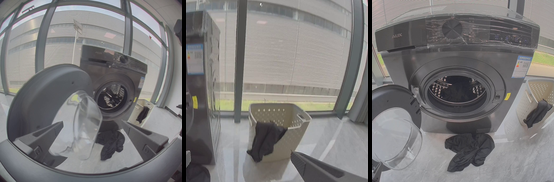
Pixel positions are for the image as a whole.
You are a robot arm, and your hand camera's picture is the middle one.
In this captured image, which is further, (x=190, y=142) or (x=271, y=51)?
(x=271, y=51)

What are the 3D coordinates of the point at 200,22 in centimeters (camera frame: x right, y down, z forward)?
(-23.2, -24.2, 26.2)

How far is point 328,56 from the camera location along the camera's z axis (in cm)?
132.5

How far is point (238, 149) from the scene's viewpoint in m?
0.72

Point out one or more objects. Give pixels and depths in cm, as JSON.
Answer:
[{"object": "basket", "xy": [292, 142], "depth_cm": 69.4}]

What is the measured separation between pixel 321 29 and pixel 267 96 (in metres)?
0.97

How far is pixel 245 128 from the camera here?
3.183ft

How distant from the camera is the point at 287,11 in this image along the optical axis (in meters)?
0.95

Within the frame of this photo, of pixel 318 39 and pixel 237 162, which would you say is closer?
pixel 237 162

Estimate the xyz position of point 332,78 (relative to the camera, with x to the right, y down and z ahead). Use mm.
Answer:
(762, -170, 1481)

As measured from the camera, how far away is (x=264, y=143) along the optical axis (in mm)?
509

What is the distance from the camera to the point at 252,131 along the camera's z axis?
60.6 cm

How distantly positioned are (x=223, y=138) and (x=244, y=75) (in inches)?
25.07

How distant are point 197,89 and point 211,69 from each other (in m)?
0.12

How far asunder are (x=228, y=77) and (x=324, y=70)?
1.14 metres

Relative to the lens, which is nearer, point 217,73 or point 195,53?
point 195,53

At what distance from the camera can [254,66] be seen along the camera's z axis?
1.04 m

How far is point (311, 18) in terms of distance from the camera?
1065 mm
